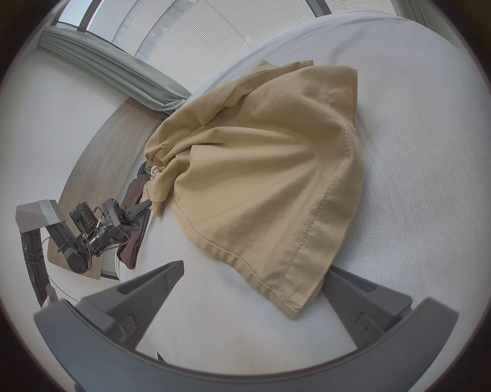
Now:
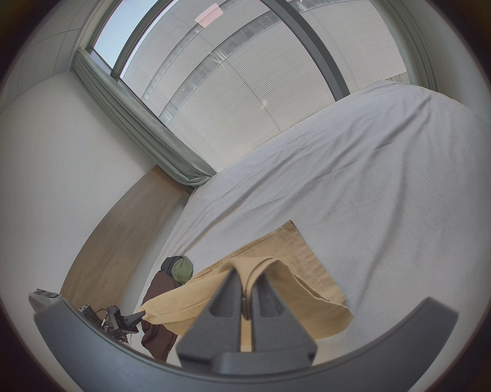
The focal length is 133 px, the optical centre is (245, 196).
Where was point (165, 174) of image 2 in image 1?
[138, 105]
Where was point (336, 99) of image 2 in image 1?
[317, 19]
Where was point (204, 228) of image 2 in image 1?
hidden
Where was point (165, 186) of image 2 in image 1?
[140, 115]
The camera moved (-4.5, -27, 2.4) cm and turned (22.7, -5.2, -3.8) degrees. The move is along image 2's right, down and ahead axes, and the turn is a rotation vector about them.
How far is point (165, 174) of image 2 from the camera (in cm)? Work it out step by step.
Match in image 1: (138, 105)
Lens distortion: too large to triangulate
Depth by eye ≈ 119.5 cm
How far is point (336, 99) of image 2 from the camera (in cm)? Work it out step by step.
Match in image 1: (317, 19)
Lens distortion: too large to triangulate
Depth by eye ≈ 74.2 cm
